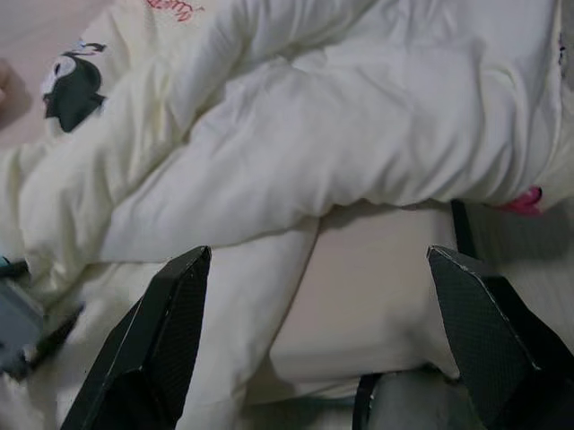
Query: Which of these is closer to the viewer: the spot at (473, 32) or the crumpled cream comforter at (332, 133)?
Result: The crumpled cream comforter at (332, 133) is closest.
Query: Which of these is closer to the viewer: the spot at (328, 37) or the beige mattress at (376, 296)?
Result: The beige mattress at (376, 296) is closest.
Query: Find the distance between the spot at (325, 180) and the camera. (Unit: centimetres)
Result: The depth is 28.4 cm.
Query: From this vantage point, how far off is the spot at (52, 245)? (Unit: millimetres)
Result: That's 324 mm.
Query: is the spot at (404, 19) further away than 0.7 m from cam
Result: No
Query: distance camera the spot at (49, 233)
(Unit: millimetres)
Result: 322 mm from the camera.
